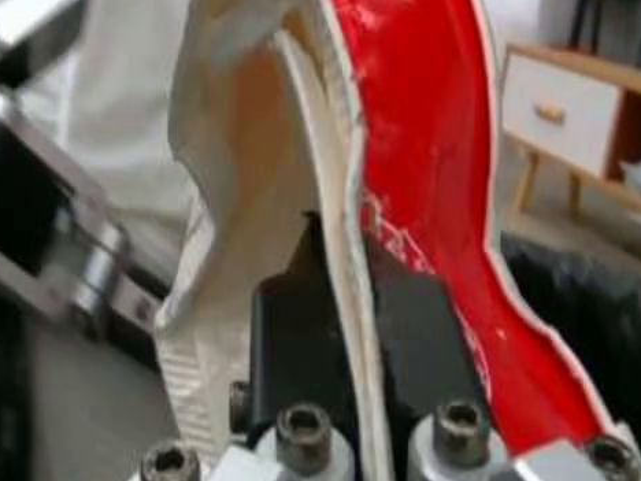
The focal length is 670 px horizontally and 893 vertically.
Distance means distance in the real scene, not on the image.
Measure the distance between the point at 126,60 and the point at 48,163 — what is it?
24.6 centimetres

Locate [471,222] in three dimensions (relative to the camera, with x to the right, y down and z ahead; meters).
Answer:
(0.035, -0.003, 0.157)

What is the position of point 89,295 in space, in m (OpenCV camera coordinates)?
(-0.073, 0.013, 0.204)

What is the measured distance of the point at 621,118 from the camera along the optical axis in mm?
1716

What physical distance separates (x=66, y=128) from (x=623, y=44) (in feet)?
12.630

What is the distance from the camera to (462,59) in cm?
16.6

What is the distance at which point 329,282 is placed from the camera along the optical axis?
0.415 ft

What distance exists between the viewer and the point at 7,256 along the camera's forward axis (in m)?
0.193

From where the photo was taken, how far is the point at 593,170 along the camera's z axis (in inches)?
70.12

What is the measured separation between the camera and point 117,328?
216 mm

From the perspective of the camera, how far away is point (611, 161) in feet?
5.703

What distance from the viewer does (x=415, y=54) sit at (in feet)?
0.521

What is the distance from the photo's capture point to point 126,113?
0.428 metres

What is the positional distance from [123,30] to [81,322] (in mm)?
264

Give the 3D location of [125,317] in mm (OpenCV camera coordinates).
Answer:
(-65, 19, 216)
